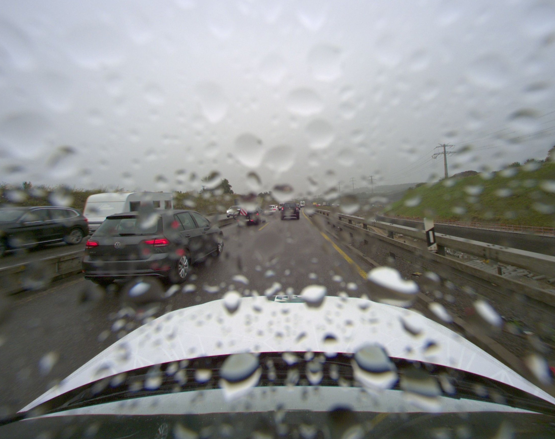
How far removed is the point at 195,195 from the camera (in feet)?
198

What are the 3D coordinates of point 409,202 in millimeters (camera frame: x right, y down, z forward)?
(2223, -280, 4037)

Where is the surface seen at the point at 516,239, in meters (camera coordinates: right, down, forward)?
(43.15, 3.52, 43.26)

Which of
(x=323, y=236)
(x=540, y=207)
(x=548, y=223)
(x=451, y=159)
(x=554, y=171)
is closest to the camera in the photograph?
(x=451, y=159)

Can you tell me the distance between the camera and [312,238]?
10579mm

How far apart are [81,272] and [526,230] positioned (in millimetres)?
63198

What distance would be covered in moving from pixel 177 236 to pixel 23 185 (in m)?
29.0

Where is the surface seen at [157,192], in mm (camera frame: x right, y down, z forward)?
(-8443, -1883, 17466)

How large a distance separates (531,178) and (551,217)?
28806 mm

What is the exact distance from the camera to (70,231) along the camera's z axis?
3.95m

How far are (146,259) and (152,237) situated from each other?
0.36m

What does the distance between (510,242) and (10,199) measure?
69.5m

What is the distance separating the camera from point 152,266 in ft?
13.5

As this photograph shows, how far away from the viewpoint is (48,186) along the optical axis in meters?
24.3

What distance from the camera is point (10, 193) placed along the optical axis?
21.0 m

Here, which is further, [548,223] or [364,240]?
[548,223]

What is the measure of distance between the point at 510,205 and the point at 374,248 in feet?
226

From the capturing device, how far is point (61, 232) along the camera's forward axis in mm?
3912

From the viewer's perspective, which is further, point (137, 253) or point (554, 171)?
point (554, 171)

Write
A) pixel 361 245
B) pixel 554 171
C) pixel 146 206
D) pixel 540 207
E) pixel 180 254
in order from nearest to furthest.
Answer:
pixel 180 254
pixel 361 245
pixel 146 206
pixel 540 207
pixel 554 171

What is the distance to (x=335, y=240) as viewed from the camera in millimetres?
9394

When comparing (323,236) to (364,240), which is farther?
(323,236)

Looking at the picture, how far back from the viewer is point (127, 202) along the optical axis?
14.6 metres
